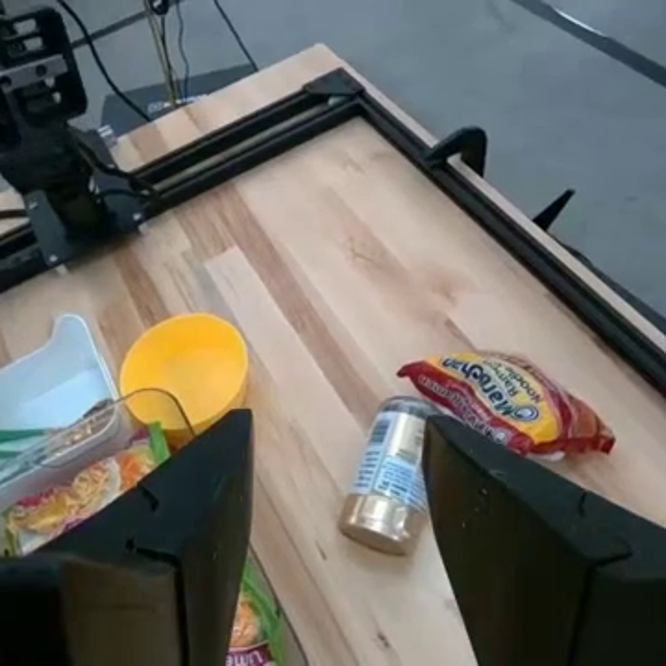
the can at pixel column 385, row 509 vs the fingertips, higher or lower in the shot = lower
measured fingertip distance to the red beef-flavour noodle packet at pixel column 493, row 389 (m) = 0.383
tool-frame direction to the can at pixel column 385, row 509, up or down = down
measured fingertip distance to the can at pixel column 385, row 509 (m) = 0.344
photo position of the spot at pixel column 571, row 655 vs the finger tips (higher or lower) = lower
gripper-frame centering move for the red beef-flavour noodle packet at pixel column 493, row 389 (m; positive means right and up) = 0.148, -0.145
